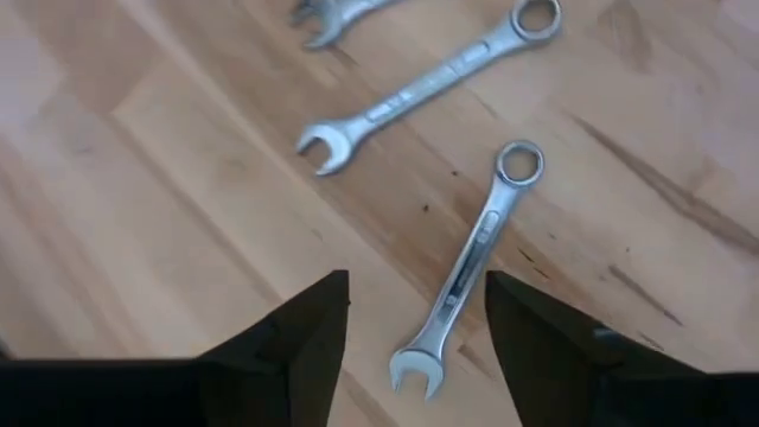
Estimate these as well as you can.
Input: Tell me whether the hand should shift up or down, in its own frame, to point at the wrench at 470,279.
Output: Down.
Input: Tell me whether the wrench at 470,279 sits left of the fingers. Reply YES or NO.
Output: NO
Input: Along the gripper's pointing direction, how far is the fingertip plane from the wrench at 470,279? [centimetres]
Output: 5.0cm.
